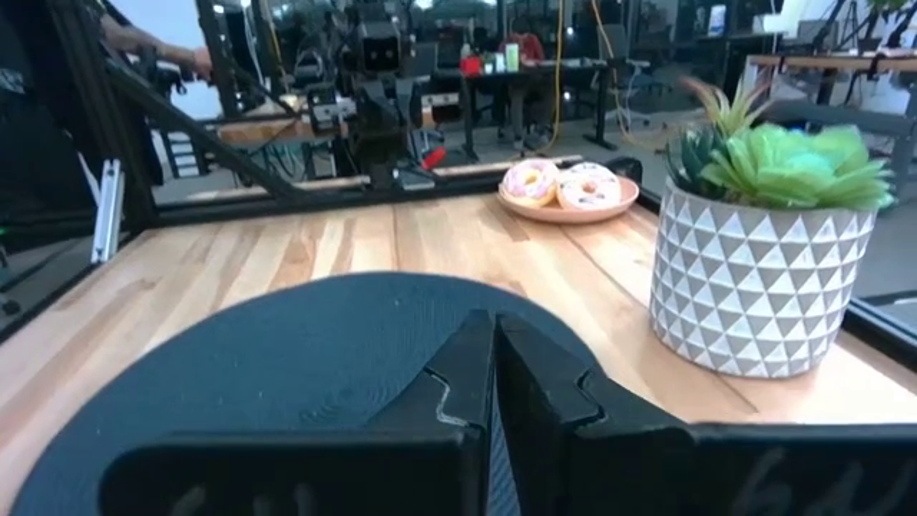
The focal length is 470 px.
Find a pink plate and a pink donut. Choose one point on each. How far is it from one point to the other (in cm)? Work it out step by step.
Pink plate: at (552, 214), depth ≈ 60.7 cm
Pink donut: at (530, 179), depth ≈ 66.5 cm
Offset in the image plane ≈ 5.7 cm
Depth offset = 66.5 - 60.7 = 5.8 cm
Straight-line distance = √(offset in the image plane² + depth offset²) = √(5.7² + 5.8²) = 8.1 cm
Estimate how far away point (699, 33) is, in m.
4.119
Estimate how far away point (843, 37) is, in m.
3.154
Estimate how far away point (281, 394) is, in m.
0.340
